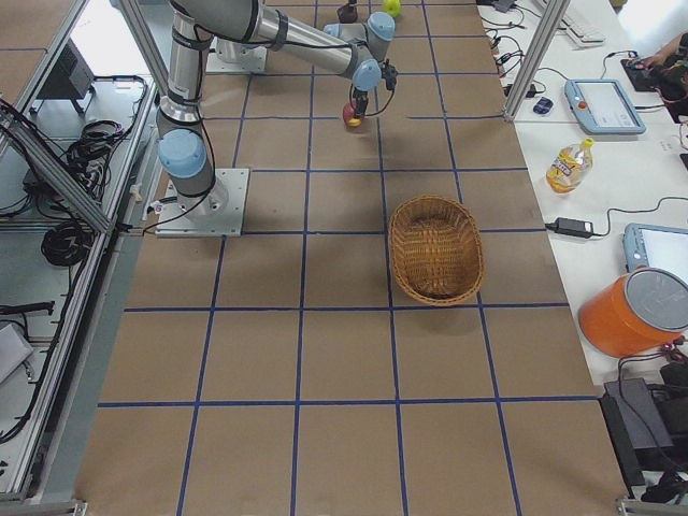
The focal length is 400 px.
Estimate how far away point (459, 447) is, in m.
0.892
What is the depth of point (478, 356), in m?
0.998
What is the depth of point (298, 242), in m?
1.161
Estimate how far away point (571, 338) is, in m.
1.016
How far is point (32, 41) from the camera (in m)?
1.595
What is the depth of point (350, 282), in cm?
110.1
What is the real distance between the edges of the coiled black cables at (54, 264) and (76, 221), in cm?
22.0
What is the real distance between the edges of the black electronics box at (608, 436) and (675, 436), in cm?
13.7
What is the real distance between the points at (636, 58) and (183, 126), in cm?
185.3
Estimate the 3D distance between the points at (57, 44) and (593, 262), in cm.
216.3
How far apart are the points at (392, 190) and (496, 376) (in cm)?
61.5
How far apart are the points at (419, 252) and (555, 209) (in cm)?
53.4
